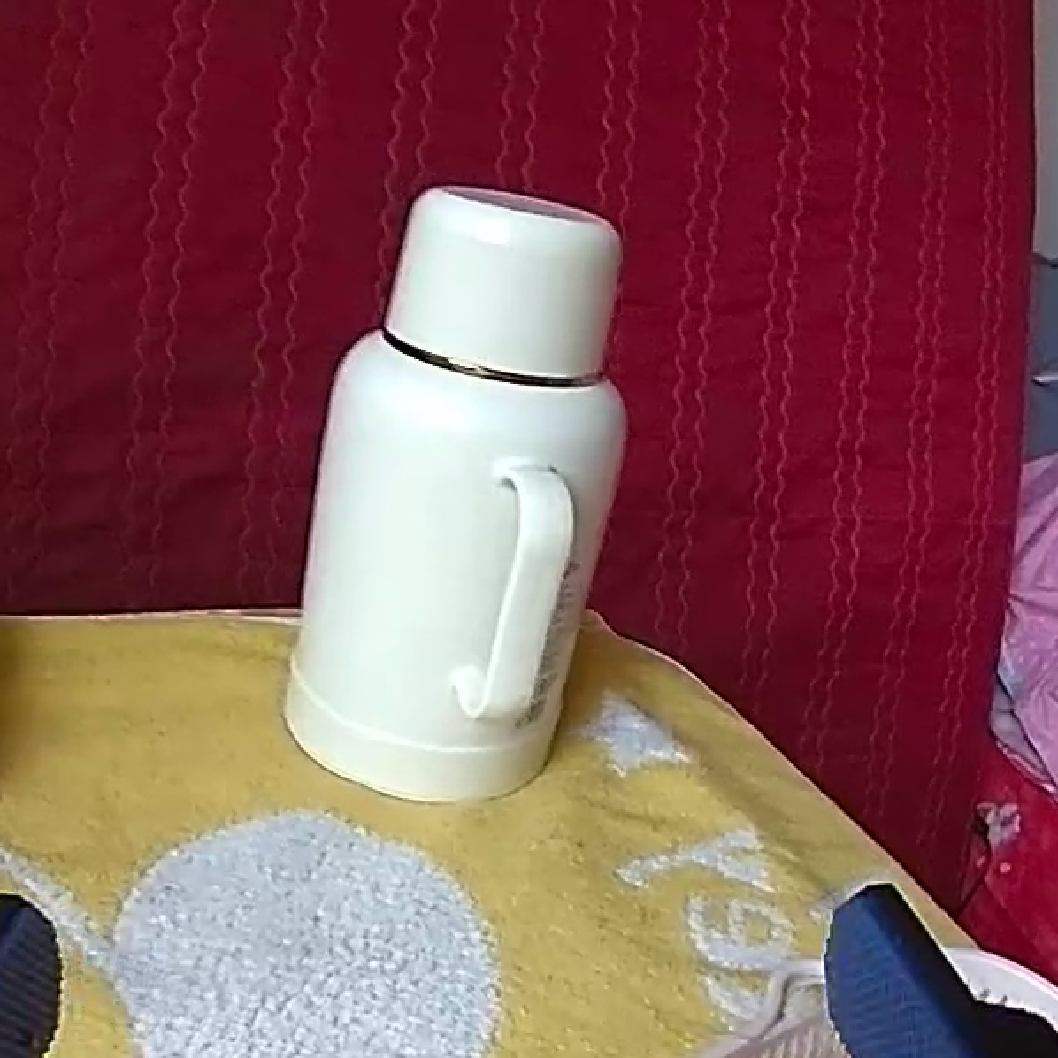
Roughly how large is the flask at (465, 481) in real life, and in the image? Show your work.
Actual size ≈ 24.8 cm
Edges: (406, 798), (519, 197)
Size in the image = √((519 - 406)² + (798 - 197)²) = 612 px
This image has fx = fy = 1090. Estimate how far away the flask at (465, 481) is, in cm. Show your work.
Distance from the camera = focal length × actual size / size in the image = 1090 × 24.8 / 612 = 44.2 cm
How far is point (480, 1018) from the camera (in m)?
0.35
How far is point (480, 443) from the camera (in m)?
0.40
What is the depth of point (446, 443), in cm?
40.1
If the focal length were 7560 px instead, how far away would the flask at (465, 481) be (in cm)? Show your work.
Distance from the camera = focal length × actual size / size in the image = 7560 × 24.8 / 612 = 306.4 cm
